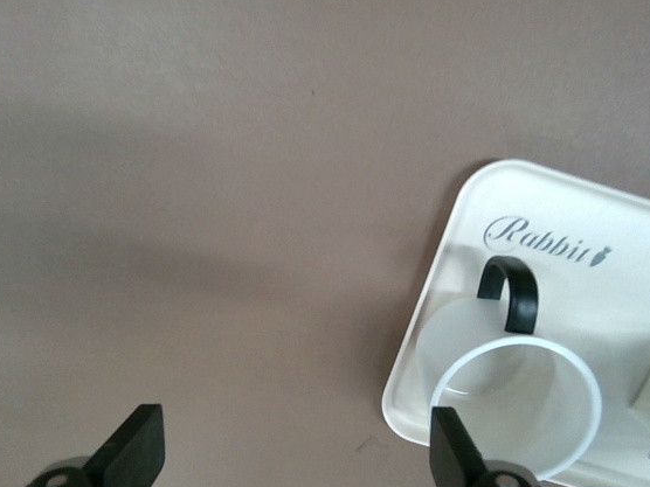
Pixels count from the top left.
depth check: pixel (179,368) vs pixel (610,146), which is farther

pixel (179,368)

For this image, determine the depth of pixel (362,230). A rough figure will do.

around 320 mm

Let me check the distance from pixel (451,243) to pixel (610,146). A rough figure will do.

around 120 mm

Pixel (179,368) to pixel (368,235), how far? A rough figure will do.

around 181 mm

camera to pixel (368,235) distance pls
A rough figure will do.

around 320 mm

For the log: distance between pixel (95,94) and pixel (362,230)? A rough figure will do.

around 204 mm

I'd like the distance from the camera to pixel (95,94). A rough figure will do.

around 307 mm

